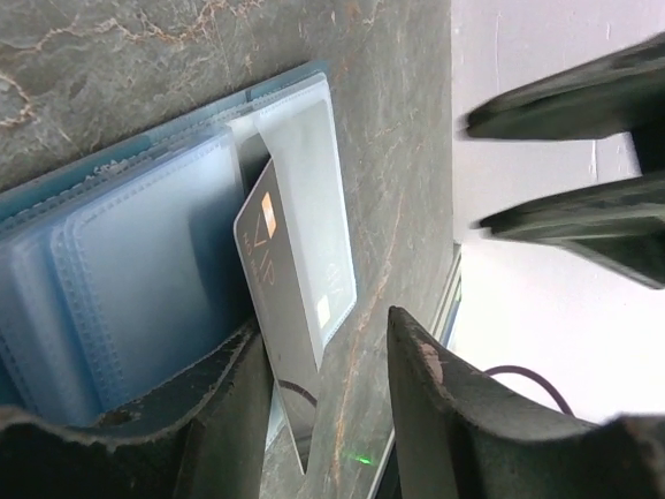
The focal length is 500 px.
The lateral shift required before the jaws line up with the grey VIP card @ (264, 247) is 17 millimetres left.
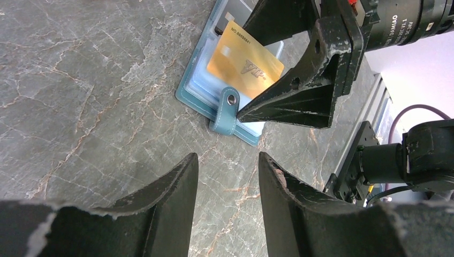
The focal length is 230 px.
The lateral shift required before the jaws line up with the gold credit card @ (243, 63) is 16 millimetres right.
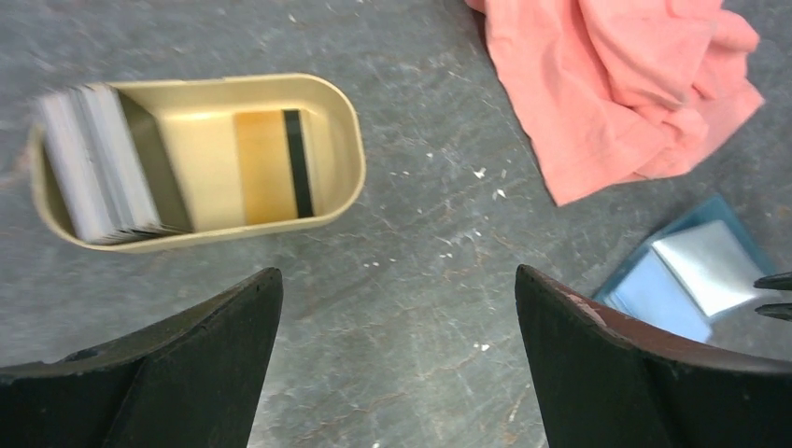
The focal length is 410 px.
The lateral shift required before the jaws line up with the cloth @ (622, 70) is 192 millimetres right.
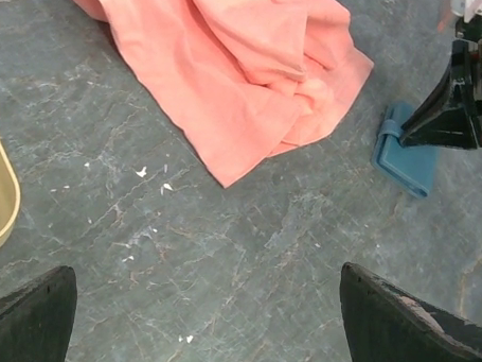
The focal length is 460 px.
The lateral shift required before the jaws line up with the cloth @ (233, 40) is 24 millimetres right.
